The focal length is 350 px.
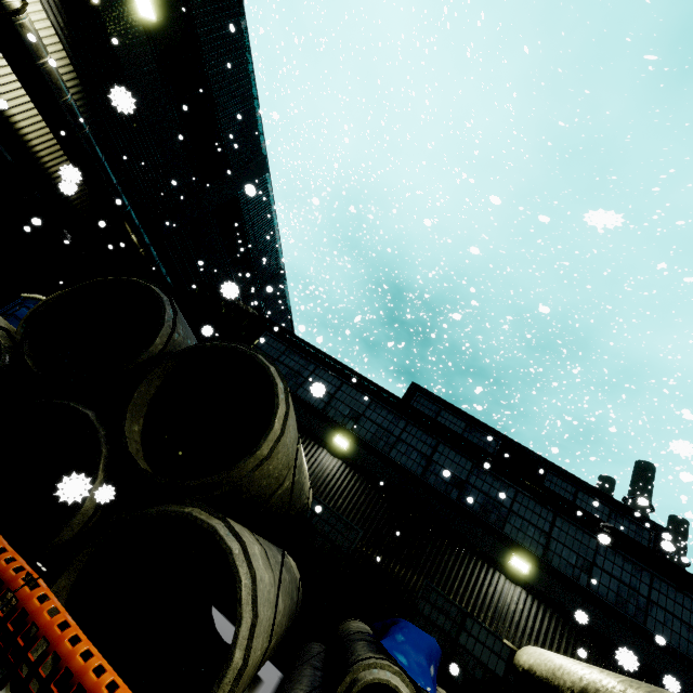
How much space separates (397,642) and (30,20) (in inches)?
585

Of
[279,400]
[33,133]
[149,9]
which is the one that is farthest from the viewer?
[33,133]

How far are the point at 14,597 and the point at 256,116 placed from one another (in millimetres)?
19391

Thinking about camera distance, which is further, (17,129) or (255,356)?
(17,129)

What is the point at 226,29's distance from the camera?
44.2 feet

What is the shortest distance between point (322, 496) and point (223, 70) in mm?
16762

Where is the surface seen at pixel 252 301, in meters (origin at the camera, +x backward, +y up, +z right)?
(-23.36, 3.03, -6.31)

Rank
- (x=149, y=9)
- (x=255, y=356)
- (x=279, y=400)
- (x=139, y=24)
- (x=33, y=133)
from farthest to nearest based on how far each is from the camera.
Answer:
(x=139, y=24) → (x=33, y=133) → (x=149, y=9) → (x=255, y=356) → (x=279, y=400)

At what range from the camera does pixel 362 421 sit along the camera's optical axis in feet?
39.1

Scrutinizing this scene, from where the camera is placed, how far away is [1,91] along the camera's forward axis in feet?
30.6

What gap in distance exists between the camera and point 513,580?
938 centimetres

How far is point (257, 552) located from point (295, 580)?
352 centimetres

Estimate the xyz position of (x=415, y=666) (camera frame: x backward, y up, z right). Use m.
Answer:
(-4.38, -4.04, 0.87)

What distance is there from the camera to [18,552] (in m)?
4.55

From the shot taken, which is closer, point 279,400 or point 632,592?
point 279,400

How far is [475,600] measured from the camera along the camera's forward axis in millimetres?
9117

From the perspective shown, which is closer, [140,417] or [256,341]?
[140,417]

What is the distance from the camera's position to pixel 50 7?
9320mm

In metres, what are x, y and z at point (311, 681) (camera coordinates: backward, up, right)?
(-5.23, -5.06, -0.53)

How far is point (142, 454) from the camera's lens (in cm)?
422

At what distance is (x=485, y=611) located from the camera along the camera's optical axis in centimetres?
899

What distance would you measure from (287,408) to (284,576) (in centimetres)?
288

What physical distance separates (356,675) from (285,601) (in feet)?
4.59
